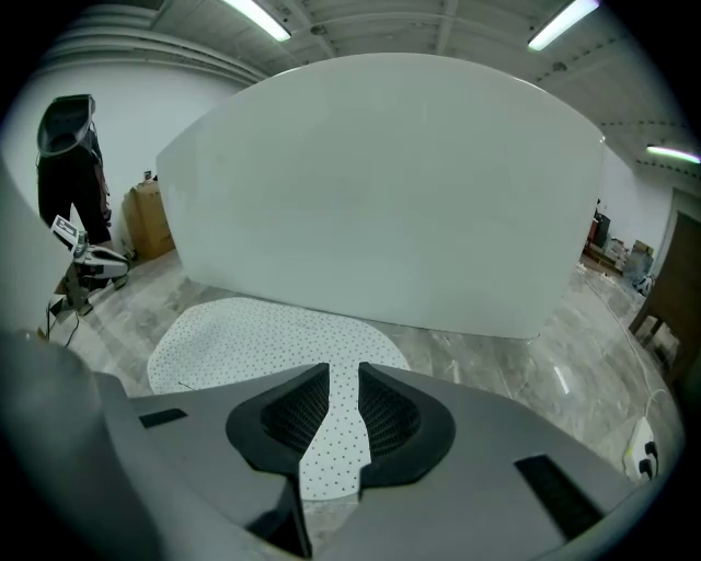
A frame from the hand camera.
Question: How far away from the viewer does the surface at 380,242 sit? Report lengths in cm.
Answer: Depth: 31.5 centimetres.

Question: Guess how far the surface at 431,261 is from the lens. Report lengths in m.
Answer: 0.305 metres from the camera.

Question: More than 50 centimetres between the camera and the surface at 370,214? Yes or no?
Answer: no

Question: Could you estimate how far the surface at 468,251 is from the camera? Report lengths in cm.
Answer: I'd say 27.3 centimetres.

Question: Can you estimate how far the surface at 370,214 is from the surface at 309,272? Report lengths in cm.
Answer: 20.0 centimetres or so.

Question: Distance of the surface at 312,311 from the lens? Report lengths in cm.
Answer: Maybe 44.3 centimetres.

